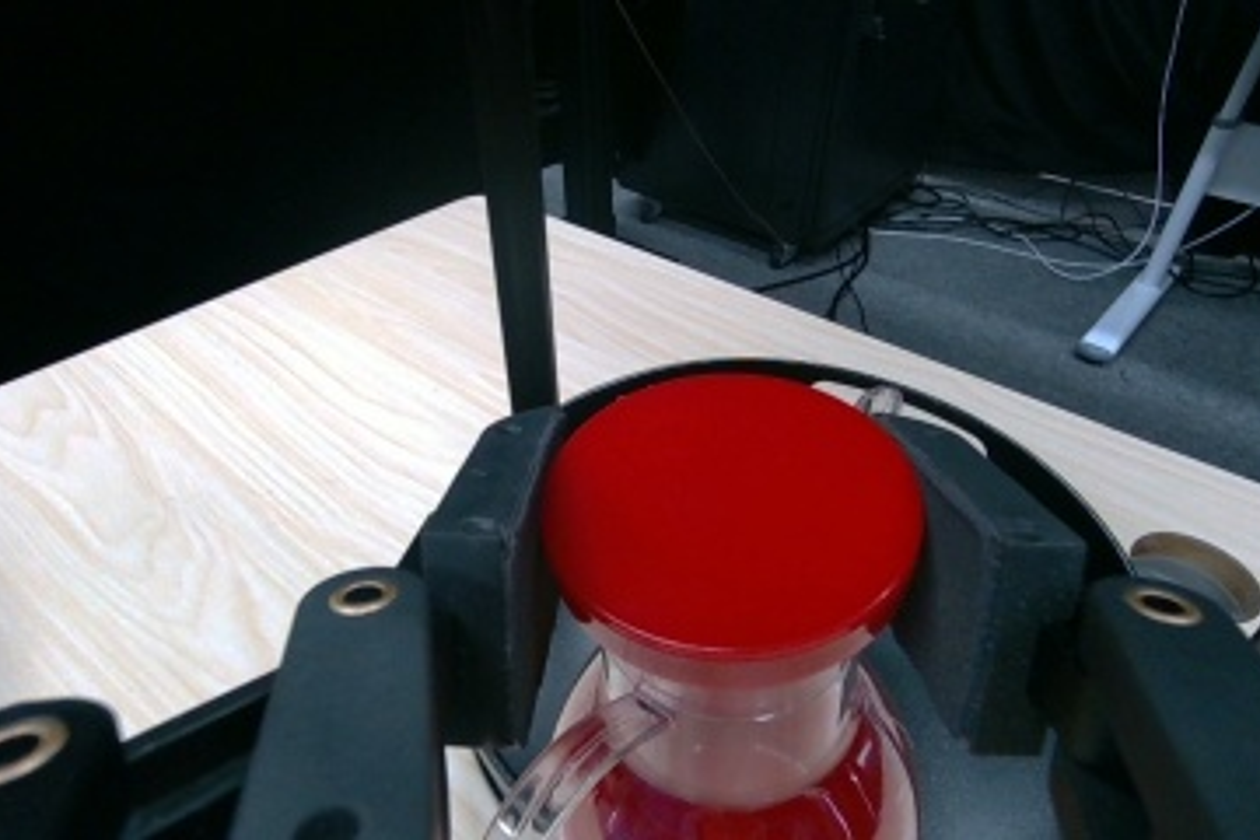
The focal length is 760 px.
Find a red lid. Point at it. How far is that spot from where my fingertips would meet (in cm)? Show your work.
Where the fingertips would meet: at (706, 463), depth ≈ 11.2 cm
Red lid: at (736, 516), depth ≈ 8.0 cm
Forward = object depth − fingertip depth = 8.0 − 11.2 = -3.2 cm
Right of the fingertips ≈ 0.1 cm
Down from the fingertips ≈ 0.4 cm
Total distance = √(forward² + right² + down²) = √((-3.2)² + 0.1² + 0.4²) = 3.2 cm
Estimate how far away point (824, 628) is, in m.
0.07
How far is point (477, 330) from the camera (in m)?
0.47
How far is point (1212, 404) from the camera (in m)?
1.46
